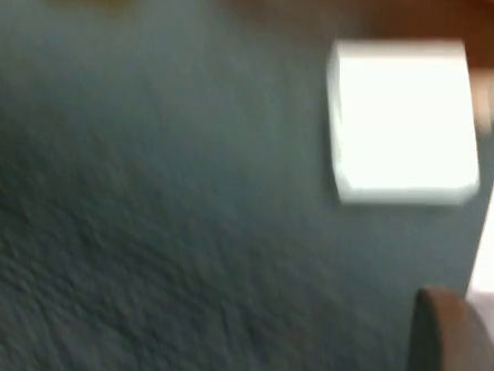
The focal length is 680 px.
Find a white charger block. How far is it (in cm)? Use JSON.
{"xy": [405, 148], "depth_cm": 27.6}
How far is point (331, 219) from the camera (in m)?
0.295
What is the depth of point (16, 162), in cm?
29.2
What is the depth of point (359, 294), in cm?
28.7
